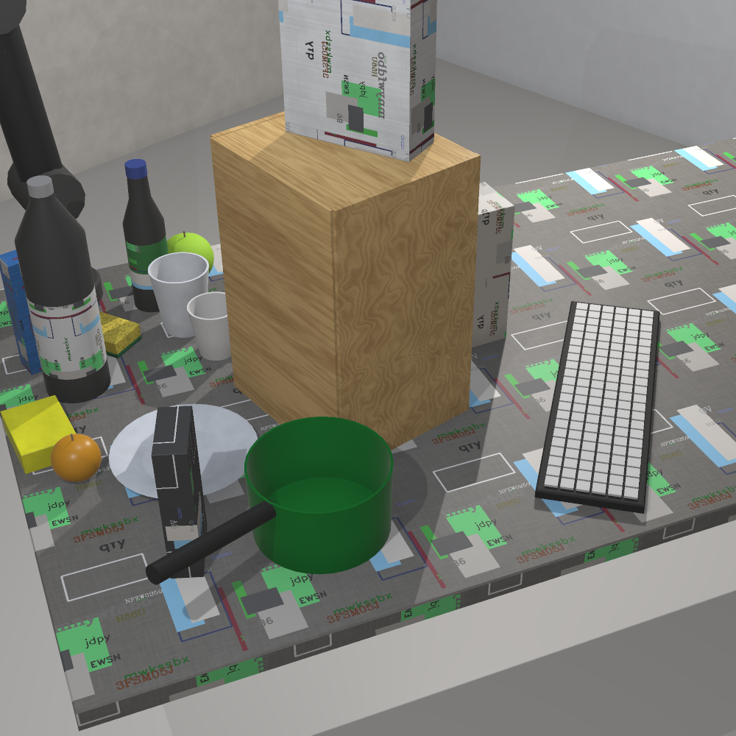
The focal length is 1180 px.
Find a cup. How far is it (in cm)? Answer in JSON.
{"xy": [179, 292], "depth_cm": 166.8}
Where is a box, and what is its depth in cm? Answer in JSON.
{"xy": [179, 482], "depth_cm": 125.3}
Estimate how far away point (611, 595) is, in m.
2.54
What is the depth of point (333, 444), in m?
1.44
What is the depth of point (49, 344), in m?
1.55
